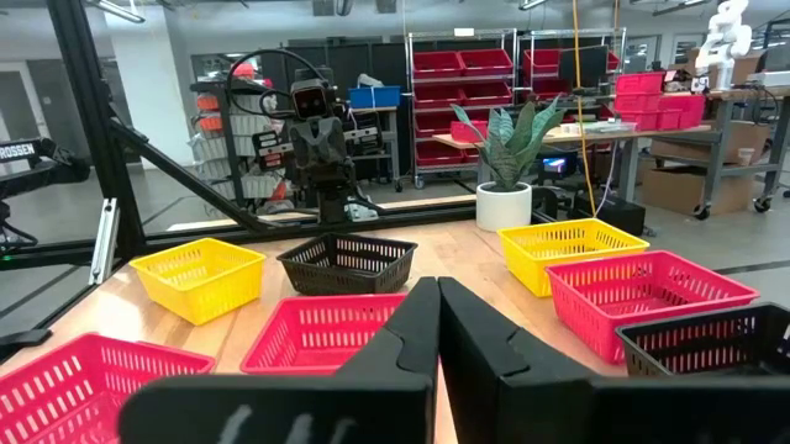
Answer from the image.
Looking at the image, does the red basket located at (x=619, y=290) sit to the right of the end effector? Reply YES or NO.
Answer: YES
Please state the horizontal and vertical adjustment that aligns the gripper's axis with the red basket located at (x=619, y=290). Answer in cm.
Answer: 23.8 right, 17.0 down
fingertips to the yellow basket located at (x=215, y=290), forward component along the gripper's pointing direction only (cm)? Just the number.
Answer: 31.0
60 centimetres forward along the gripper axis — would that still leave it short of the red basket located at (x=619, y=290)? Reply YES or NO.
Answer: NO
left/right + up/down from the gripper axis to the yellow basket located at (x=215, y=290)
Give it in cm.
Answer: 22.0 left, 17.7 down
